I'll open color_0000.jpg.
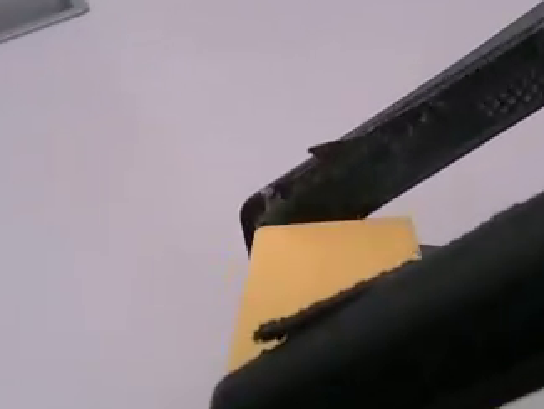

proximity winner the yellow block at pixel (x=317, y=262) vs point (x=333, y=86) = The yellow block at pixel (x=317, y=262).
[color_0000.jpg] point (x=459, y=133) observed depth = 0.085 m.
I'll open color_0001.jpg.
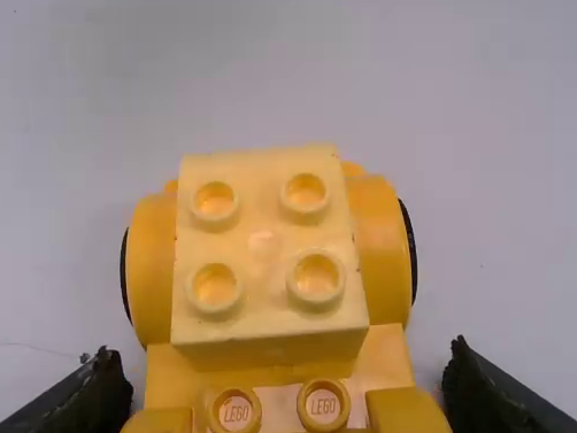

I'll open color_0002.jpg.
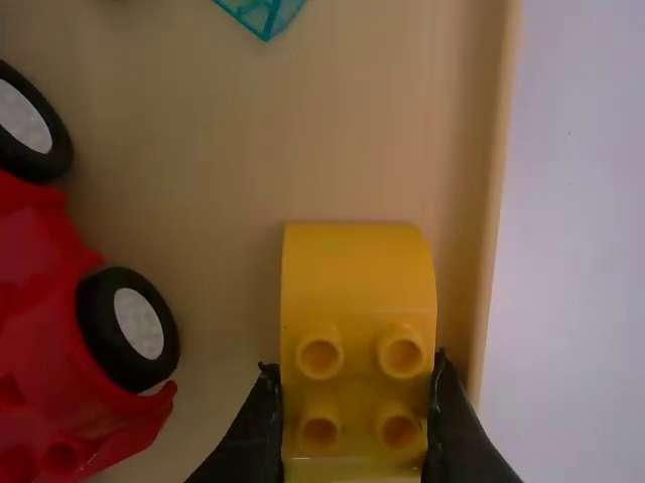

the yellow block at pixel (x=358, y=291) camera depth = 0.077 m.
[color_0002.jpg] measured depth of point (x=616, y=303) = 0.106 m.
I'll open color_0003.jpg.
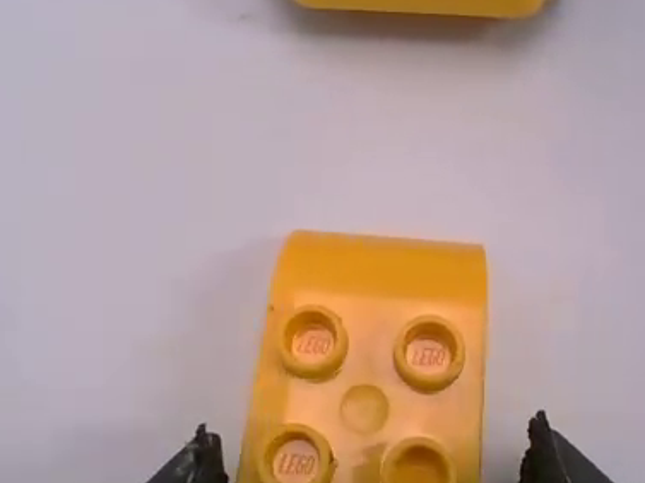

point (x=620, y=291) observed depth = 0.114 m.
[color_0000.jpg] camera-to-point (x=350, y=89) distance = 0.372 m.
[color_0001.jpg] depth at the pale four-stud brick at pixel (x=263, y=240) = 0.079 m.
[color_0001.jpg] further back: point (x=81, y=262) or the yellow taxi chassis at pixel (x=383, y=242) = Point (x=81, y=262).
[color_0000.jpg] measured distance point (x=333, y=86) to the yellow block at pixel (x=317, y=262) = 0.302 m.
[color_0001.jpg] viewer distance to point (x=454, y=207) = 0.129 m.
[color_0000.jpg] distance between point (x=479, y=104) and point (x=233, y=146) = 0.268 m.
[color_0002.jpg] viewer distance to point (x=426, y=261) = 0.084 m.
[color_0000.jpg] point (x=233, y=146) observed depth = 0.347 m.
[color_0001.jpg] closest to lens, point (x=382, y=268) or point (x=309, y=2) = Point (x=382, y=268).
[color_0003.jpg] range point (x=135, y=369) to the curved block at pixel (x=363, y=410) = 0.048 m.
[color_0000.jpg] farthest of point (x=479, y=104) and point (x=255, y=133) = Point (x=255, y=133).
